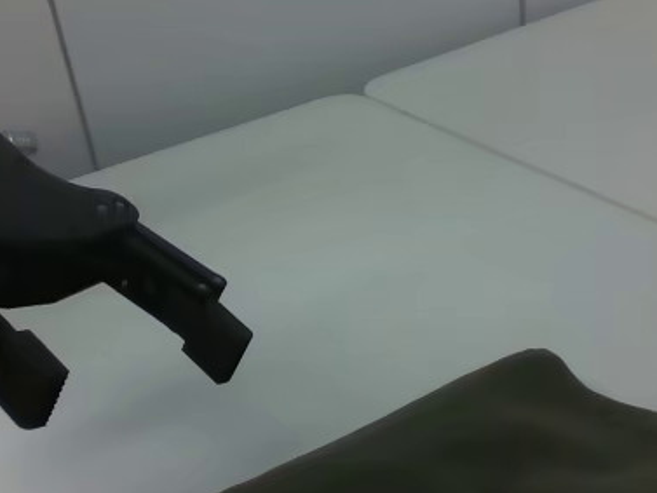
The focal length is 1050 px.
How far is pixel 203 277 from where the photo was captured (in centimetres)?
38.0

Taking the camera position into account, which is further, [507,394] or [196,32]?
[196,32]

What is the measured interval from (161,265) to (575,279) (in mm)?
247

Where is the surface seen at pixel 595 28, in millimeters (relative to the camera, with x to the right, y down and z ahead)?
(217, -178, 885)

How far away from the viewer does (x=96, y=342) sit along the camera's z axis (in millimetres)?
560

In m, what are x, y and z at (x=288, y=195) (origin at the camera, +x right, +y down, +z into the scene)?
(-0.026, -0.033, 0.694)

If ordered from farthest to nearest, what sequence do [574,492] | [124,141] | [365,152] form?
[124,141] → [365,152] → [574,492]

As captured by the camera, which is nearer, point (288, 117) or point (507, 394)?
point (507, 394)

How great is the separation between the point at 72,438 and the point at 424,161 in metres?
0.325

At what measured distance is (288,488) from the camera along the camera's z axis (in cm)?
42.8

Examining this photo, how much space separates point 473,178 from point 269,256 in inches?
5.70

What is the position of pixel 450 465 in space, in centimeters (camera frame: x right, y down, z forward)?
(4.9, 8.9, 42.9)

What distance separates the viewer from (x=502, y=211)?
622 millimetres

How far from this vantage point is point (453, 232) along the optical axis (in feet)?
1.999

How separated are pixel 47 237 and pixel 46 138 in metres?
0.500

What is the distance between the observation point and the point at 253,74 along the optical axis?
87.0cm

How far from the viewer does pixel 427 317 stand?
529 millimetres

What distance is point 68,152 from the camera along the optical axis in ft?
2.740

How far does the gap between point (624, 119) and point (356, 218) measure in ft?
0.658

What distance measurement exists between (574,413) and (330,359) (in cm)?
12.0

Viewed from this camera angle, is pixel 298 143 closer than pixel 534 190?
No

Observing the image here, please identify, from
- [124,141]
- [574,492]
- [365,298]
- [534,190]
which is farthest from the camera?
[124,141]

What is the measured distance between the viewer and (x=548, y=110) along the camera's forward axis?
749 millimetres
